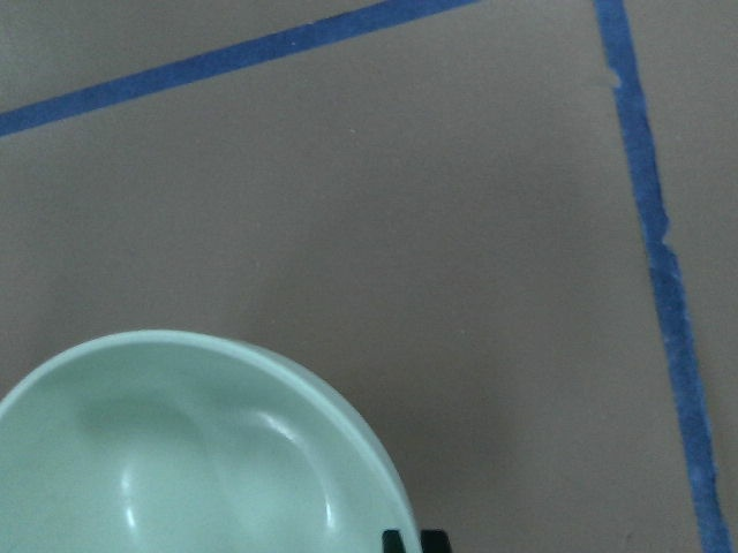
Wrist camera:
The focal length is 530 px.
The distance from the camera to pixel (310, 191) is 20.6cm.
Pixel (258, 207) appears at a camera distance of 21.0cm.
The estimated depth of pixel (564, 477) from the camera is 19.3cm.
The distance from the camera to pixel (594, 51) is 18.7cm.
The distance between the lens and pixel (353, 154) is 20.3cm.
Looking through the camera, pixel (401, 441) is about 20.3cm away.
